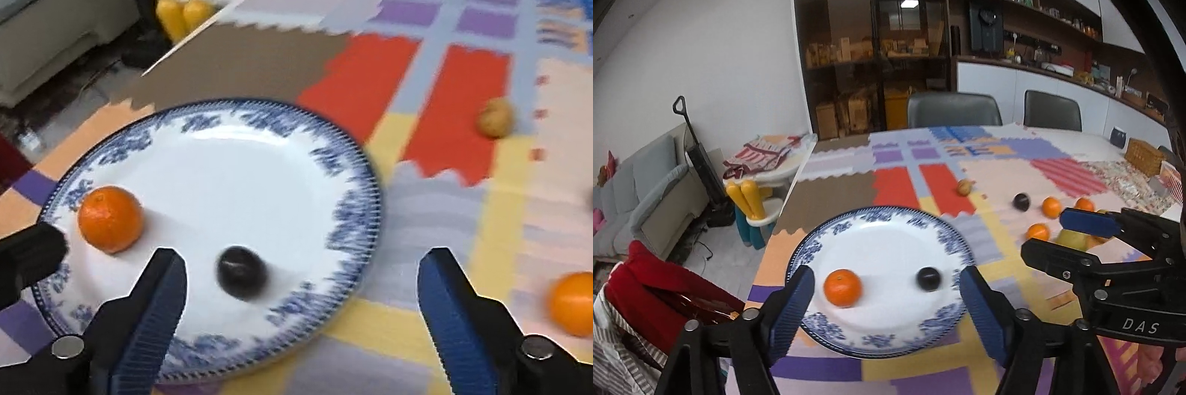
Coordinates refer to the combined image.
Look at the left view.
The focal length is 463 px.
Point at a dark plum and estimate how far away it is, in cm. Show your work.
Pixel: (242, 272)
Opposite edges: (221, 252), (260, 292)
Size in pixels = √((260 - 221)² + (292 - 252)²) = 56 px
Actual size ≈ 2.8 cm
Distance = focal length × actual size / size in pixels = 463 × 2.8 / 56 = 23.1 cm
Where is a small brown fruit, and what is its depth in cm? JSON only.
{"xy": [496, 117], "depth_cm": 29.0}
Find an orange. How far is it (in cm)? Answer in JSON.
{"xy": [111, 219], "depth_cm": 23.9}
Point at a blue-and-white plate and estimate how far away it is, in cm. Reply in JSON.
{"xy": [235, 156], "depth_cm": 31.1}
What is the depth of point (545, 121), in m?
0.307
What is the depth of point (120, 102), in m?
0.390
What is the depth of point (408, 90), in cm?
35.9
